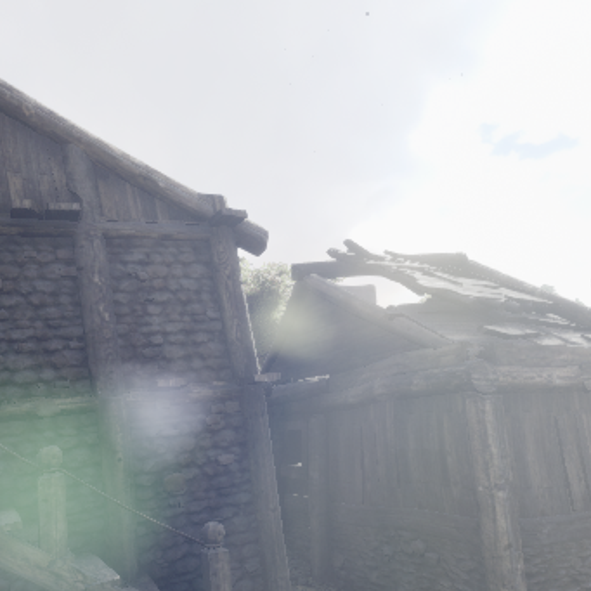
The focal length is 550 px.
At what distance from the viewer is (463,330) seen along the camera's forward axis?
35.5ft

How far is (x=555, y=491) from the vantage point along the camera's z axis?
31.0 ft

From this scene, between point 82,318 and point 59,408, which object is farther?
point 82,318

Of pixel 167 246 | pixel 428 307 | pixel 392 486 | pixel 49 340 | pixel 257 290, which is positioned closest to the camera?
pixel 49 340

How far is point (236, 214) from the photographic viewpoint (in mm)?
9755

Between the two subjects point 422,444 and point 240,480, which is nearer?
point 240,480

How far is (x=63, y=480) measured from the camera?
577 centimetres

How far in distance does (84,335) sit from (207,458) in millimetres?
2822

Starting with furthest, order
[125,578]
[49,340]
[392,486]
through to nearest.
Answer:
[392,486], [49,340], [125,578]

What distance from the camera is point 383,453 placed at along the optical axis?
1093 centimetres

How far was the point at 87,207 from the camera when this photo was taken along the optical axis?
8974 mm

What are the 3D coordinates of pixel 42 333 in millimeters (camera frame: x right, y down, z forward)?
(-3918, 595, 8156)

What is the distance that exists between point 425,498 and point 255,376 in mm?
3827

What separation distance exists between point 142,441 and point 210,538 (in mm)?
2497

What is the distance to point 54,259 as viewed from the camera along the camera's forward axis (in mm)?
8612

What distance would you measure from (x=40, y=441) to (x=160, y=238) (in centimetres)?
392

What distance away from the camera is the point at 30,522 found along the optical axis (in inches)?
286

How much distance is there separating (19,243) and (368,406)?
24.1 feet

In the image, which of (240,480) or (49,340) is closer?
(49,340)

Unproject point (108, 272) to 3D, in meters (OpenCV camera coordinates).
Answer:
(-3.09, -0.35, 8.88)

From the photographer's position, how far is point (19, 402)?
7637mm

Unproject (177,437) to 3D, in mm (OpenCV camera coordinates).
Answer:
(-1937, 2331, 8679)

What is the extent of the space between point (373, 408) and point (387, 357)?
1069 millimetres
